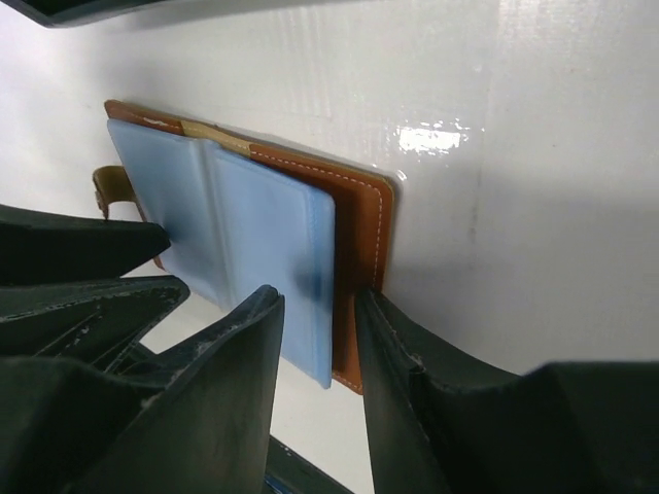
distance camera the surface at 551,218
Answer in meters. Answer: 0.103 metres
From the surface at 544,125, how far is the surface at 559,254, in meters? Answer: 0.034 metres
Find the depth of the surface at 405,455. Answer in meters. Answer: 0.068 metres
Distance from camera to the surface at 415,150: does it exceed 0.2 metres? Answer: No
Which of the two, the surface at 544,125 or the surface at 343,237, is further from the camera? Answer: The surface at 343,237
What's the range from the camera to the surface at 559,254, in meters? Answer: 0.105 metres
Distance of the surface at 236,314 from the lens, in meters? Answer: 0.108 metres
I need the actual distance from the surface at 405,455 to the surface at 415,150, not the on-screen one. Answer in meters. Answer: 0.081 metres
